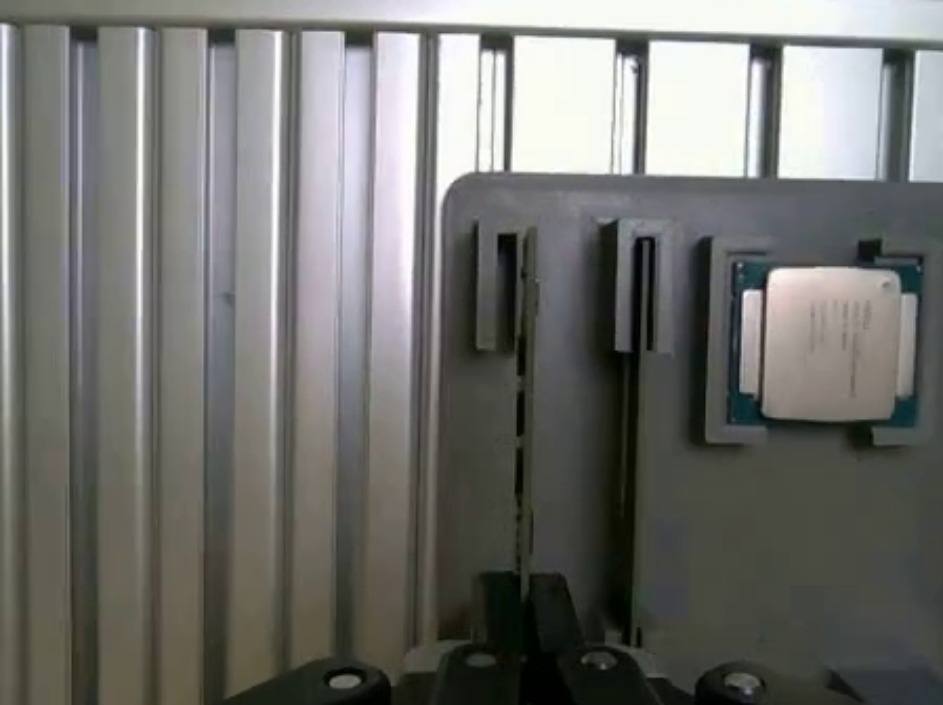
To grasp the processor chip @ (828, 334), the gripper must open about 3.9 centimeters.
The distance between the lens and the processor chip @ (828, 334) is 22.4 centimeters.
